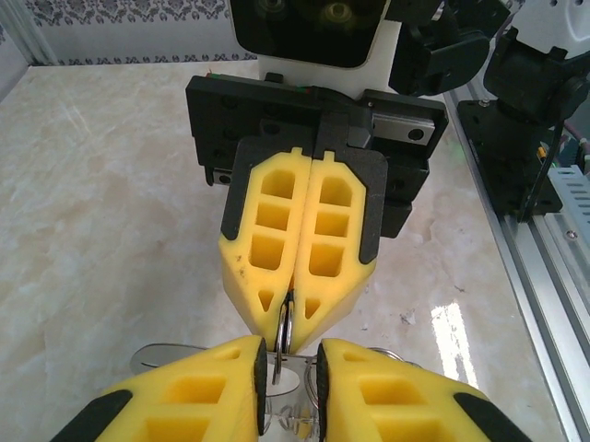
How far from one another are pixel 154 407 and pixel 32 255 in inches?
16.82

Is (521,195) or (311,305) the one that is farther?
(521,195)

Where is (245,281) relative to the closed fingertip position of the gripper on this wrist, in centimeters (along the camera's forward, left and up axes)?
(1.7, 1.4, 1.7)

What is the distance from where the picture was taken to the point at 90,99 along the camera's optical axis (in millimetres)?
576

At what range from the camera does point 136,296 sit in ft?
1.187

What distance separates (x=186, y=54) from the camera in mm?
696

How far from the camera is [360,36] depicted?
0.361 ft

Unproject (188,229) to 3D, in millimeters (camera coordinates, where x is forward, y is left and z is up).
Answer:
(408, 113, -6)

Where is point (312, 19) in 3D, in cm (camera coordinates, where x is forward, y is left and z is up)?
(10.9, -0.7, 6.2)

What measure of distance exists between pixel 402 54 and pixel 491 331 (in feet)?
0.823

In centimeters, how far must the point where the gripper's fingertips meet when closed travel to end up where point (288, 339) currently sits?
1.3

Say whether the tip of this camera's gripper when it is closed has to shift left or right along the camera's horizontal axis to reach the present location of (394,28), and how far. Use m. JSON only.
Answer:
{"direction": "right", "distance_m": 0.032}

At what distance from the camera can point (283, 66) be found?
0.146 meters

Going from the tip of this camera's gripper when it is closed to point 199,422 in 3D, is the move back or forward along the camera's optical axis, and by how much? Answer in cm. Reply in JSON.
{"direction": "back", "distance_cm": 3.5}

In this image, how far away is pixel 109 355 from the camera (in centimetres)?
32.7

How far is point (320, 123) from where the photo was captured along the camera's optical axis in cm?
13.0

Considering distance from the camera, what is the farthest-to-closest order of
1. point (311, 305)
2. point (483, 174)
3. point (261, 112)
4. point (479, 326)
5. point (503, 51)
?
point (483, 174)
point (503, 51)
point (479, 326)
point (261, 112)
point (311, 305)

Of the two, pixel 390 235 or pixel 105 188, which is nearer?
pixel 390 235

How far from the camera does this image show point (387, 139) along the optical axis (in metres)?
0.151

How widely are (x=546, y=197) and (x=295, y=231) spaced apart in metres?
0.397

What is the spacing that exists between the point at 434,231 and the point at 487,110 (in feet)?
0.739

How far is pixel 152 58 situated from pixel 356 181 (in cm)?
72.4

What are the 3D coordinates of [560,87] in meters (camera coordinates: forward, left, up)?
(0.337, -0.255, 0.129)

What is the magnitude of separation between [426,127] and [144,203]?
37.2 centimetres

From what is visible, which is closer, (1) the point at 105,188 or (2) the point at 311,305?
(2) the point at 311,305

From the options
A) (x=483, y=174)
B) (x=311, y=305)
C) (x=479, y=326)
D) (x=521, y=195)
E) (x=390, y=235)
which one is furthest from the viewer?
(x=483, y=174)

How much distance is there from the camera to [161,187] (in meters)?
0.450
